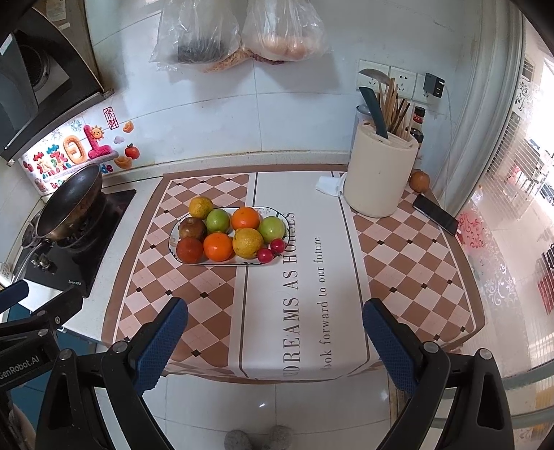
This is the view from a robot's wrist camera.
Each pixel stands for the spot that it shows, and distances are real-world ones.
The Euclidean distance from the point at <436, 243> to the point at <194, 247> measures 57.3 centimetres.
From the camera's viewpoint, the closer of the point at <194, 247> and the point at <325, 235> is the point at <194, 247>.
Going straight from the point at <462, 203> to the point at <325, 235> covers 50.6 centimetres.
